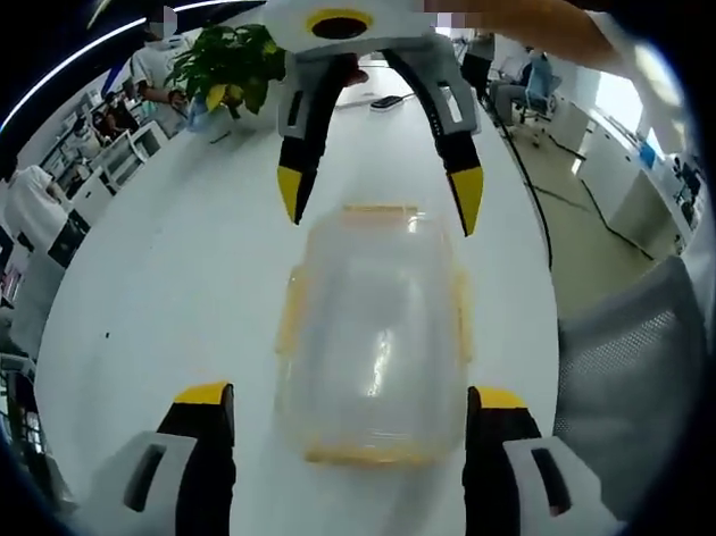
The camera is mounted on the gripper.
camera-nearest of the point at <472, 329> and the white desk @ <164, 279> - The point at <472, 329>
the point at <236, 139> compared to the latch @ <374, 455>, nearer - The latch @ <374, 455>
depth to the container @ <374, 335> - 20.3 cm
